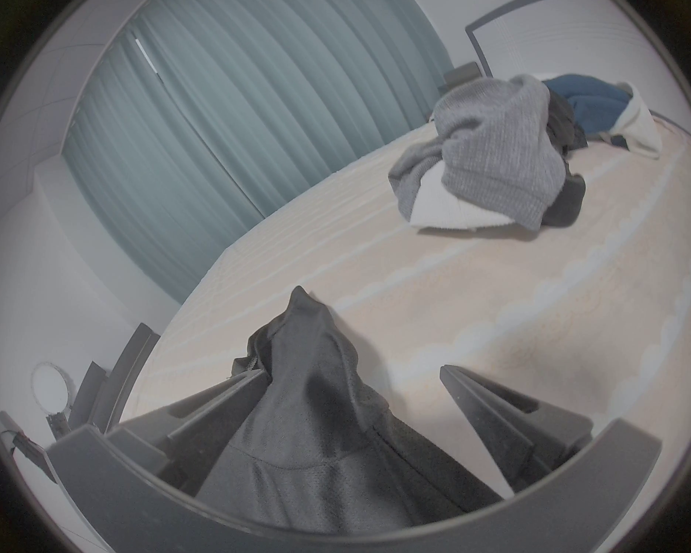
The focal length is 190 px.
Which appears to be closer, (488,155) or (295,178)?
(488,155)

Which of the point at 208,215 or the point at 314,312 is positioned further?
the point at 208,215

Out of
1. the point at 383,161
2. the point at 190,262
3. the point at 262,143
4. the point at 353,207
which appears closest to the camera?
the point at 353,207

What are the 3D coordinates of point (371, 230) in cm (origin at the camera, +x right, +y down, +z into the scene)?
(3.5, -6.2, 25.1)

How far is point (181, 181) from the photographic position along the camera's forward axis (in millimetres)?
1132

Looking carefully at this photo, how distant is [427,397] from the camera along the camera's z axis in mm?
88

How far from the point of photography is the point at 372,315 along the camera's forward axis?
0.149 metres

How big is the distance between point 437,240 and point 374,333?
106mm

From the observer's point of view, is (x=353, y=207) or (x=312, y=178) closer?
(x=353, y=207)

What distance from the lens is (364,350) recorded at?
131mm

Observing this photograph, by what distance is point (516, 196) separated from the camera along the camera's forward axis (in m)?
0.095

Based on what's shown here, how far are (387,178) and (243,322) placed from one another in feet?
1.309

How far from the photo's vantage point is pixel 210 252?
1.518 meters

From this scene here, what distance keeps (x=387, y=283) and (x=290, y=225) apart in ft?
1.469

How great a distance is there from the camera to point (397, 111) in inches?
38.14

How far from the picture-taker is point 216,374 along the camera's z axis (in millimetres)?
206

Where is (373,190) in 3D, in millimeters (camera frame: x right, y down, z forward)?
(58, -180, 378)

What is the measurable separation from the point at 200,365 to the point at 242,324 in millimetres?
112

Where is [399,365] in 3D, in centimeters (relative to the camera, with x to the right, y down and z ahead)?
(3.3, 5.5, 11.0)

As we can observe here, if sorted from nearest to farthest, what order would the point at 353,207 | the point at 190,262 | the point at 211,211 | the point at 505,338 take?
1. the point at 505,338
2. the point at 353,207
3. the point at 211,211
4. the point at 190,262

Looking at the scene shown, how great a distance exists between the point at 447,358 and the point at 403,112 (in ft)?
4.816

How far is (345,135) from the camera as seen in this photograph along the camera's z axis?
3.447ft

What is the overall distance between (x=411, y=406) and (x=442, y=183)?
6.66 inches
